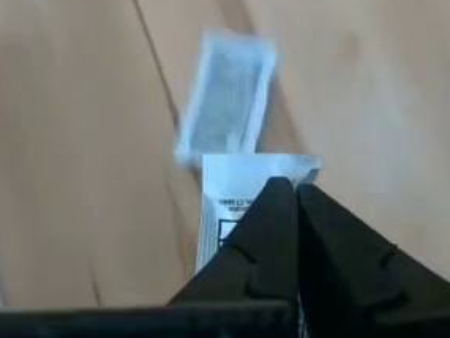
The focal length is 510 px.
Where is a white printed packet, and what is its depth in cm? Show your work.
Pixel: (226, 111)
Edges: (193, 94), (264, 112)
Apparent size = sqrt((264 - 193)**2 + (112 - 94)**2) = 73 px
Actual size ~ 3.1 cm
Distance from the camera = focal length * actual size / apparent size = 510 * 3.1 / 73 = 21.7 cm
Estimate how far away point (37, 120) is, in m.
0.222
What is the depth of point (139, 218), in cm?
20.9
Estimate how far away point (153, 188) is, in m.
0.211
